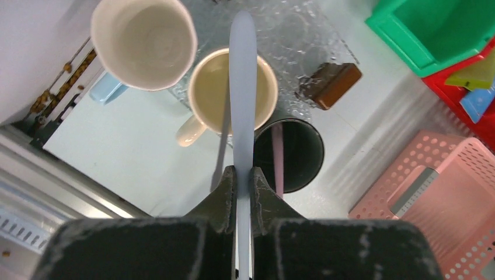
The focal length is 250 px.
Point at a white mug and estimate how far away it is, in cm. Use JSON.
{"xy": [143, 32], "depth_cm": 27.2}
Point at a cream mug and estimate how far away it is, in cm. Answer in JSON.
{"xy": [206, 93], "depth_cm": 27.2}
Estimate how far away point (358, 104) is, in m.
0.378
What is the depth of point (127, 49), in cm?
24.1
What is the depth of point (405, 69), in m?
0.375
